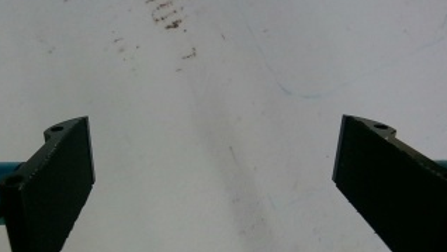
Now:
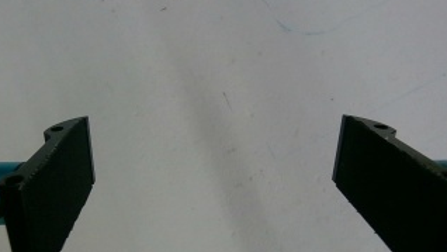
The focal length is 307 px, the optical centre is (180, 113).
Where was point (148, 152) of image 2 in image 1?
[160, 199]
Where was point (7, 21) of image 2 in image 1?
[38, 75]
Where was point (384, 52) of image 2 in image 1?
[374, 116]
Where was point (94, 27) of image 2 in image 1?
[116, 83]
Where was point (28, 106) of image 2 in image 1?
hidden
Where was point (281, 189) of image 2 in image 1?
[281, 237]
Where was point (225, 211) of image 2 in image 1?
out of view
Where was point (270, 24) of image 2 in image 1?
[273, 87]
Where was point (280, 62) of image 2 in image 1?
[281, 121]
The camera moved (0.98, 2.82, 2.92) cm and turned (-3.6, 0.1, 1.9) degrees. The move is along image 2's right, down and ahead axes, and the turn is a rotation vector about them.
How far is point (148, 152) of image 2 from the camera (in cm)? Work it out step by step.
Match in image 1: (160, 199)
Lens distortion: small
With the camera's turn undone = (160, 199) rotated by (3.6, -0.1, -1.9) degrees = (162, 179)
Parallax in y = 179 - 152 = 27 px
Pixels from centre = 179 - 113 = 66 px
Depth = (focal length * move down - pixels from centre * move ahead) / parallax = (307 * 2.82 - 66 * 2.92) / 27 = (865.74 - 192.72) / 27 = 673.02 / 27 = 24.9 cm
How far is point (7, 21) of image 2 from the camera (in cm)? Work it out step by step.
Match in image 1: (38, 75)
Lens distortion: small
With the camera's turn undone = (38, 75) rotated by (3.6, -0.1, -1.9) degrees = (35, 60)
Parallax in y = 60 - 21 = 39 px
Pixels from centre = 60 - 113 = -53 px
Depth = (focal length * move down - pixels from centre * move ahead) / parallax = (307 * 2.82 - (-53) * 2.92) / 39 = (865.74 - (-154.76)) / 39 = 1020.5 / 39 = 26.2 cm
